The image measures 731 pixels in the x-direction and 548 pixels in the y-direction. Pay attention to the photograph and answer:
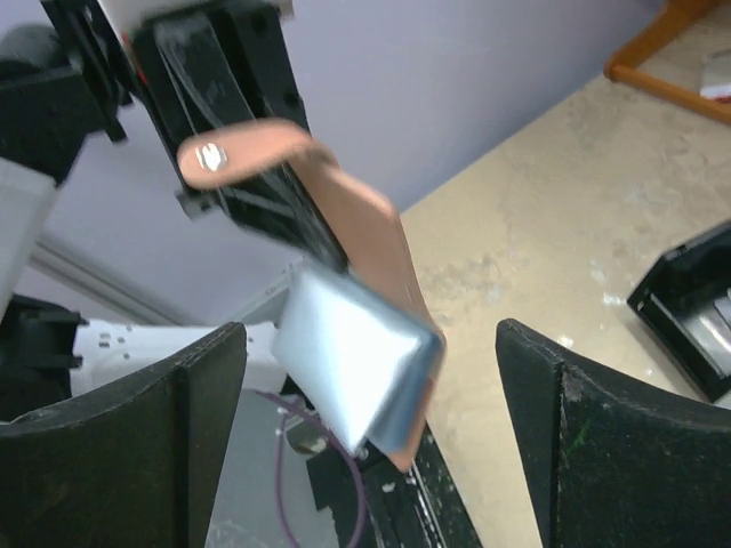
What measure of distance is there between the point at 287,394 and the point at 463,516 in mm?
224

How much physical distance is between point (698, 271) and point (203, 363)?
0.474 metres

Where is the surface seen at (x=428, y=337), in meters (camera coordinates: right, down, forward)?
(0.024, 0.025, 0.194)

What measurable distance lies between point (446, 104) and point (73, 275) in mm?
603

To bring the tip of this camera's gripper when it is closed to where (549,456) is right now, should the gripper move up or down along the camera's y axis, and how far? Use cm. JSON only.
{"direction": "down", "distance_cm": 2.6}

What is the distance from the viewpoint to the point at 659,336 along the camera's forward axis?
42.0cm

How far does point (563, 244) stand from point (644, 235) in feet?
0.290

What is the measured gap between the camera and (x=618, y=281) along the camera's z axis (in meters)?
0.497

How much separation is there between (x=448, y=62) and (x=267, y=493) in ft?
2.081

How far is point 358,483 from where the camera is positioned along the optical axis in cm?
50.9

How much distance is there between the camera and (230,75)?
7.38 inches

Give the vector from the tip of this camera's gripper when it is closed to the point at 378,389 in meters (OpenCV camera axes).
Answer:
(0.004, 0.032, 0.047)

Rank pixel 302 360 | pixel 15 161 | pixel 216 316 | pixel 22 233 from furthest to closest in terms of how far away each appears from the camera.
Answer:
pixel 216 316
pixel 22 233
pixel 15 161
pixel 302 360

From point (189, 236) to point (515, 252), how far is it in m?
0.488

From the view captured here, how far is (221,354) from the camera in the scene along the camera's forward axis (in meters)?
0.125

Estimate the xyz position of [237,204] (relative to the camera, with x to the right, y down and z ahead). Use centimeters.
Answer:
(-7.1, -3.9, 23.3)

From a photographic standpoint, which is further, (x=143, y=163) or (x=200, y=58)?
(x=143, y=163)

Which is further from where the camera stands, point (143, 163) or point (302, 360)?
point (143, 163)

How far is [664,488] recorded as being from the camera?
0.210 ft

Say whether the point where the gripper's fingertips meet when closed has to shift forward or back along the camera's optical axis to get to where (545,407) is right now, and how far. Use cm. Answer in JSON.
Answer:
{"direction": "back", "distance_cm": 4.2}

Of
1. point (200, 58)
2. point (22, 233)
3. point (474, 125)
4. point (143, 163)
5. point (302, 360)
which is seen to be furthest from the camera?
point (474, 125)

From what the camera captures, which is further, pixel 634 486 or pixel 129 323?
pixel 129 323

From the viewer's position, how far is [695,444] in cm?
5.8

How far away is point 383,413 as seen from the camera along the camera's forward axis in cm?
20.1

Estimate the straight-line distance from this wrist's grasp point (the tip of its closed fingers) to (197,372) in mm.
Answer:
59

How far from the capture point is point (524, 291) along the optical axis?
0.551m

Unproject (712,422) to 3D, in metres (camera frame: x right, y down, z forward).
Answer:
(0.048, 0.020, 0.062)
